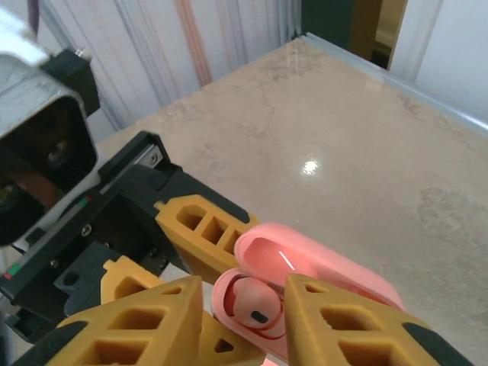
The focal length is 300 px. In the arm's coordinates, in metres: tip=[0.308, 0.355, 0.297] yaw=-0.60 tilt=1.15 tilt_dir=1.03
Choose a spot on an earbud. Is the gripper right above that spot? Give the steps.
Earbud: at (255, 306)
Going straight down, the gripper lands at: (249, 301)
Error right in the picture ≈ 0.002 m
Error up in the picture ≈ -0.001 m
Picture right, in the arm's axes = (cos(yaw), sin(yaw)) = (cos(-0.60), sin(-0.60)) = (0.825, -0.565)
Picture up, in the arm's axes = (-sin(yaw), cos(yaw)) = (0.565, 0.825)
Move = error right × picture right + error up × picture up = 0.002 × (0.825, -0.565) + (-0.001) × (0.565, 0.825) = (0.001, -0.002) m
Target = tip + move = (0.308, 0.355) + (0.001, -0.002) = (0.309, 0.353) m
Length of the move = √(0.001² + (-0.002)²) = 0.002 m
Lined up (within 0.02 m)? 0.002 < 0.02, so yes
